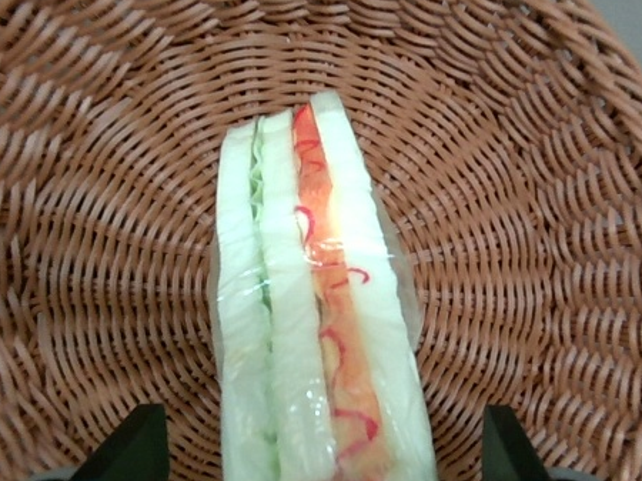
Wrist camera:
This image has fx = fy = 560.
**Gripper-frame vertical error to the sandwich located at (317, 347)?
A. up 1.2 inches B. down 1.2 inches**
A

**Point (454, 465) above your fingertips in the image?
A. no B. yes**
A

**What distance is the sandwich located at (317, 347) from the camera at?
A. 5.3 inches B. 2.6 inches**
A

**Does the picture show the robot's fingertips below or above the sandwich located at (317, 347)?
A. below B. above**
A

